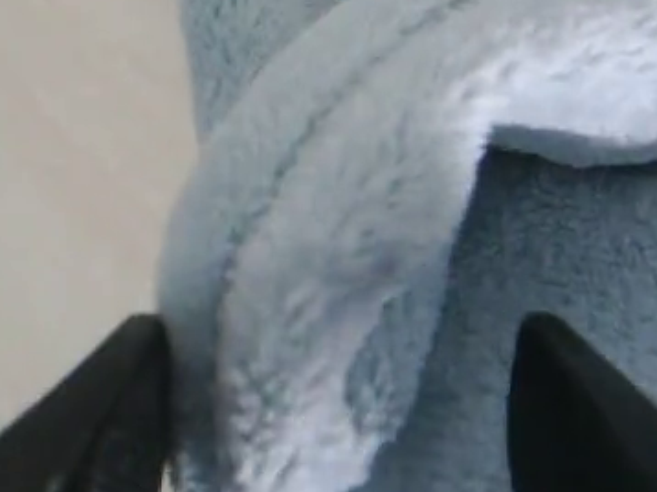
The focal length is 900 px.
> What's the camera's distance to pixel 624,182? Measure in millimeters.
Looks like 167mm.
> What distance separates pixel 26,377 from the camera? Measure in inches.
9.6in, roughly.
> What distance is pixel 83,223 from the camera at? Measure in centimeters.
It's about 22.8cm away.
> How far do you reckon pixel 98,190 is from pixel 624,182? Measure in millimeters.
Looks like 126mm.
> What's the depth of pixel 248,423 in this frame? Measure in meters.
That's 0.109m.
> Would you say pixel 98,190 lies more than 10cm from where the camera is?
Yes
